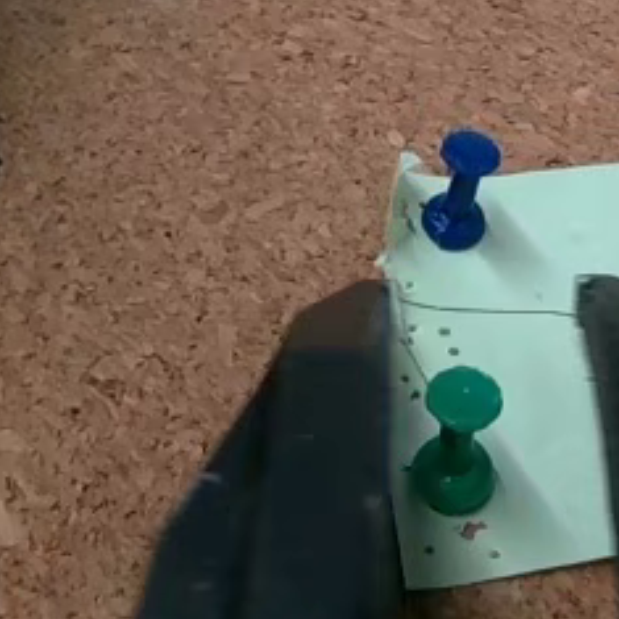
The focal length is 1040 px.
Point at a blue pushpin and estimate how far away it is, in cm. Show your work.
Position in the image: (454, 217)
Opposite edges: (445, 249), (479, 136)
Apparent size = sqrt((479 - 445)^2 + (249 - 136)^2) = 118 px
Real size: about 1.4 cm
Distance = focal length * real size / apparent size = 1040 * 1.4 / 118 = 12.3 cm
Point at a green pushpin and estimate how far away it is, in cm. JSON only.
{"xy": [454, 475], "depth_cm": 9.6}
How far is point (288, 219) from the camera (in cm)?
12.3
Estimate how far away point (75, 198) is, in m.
0.12
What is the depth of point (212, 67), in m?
0.14
